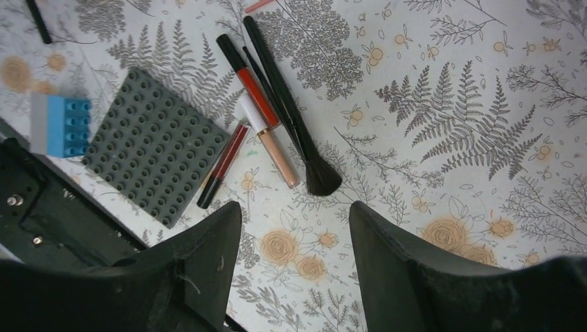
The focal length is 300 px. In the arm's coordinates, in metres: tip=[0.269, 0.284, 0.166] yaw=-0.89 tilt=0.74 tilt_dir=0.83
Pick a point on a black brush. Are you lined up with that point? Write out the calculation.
Black brush: pixel (322, 178)
Where the gripper would land, going straight down: (316, 165)
Error right in the picture ≈ 0.006 m
Error up in the picture ≈ -0.011 m
Picture right, in the arm's axes = (cos(yaw), sin(yaw)) = (cos(-0.89), sin(-0.89)) = (0.629, -0.777)
Picture up, in the arm's axes = (-sin(yaw), cos(yaw)) = (0.777, 0.629)
Move = error right × picture right + error up × picture up = 0.006 × (0.629, -0.777) + (-0.011) × (0.777, 0.629) = (-0.005, -0.012) m
Target = tip + move = (0.269, 0.284) + (-0.005, -0.012) = (0.264, 0.272) m
Length of the move = √((-0.005)² + (-0.012)²) = 0.013 m
Lined up (within 0.02 m)? 0.013 < 0.02, so yes
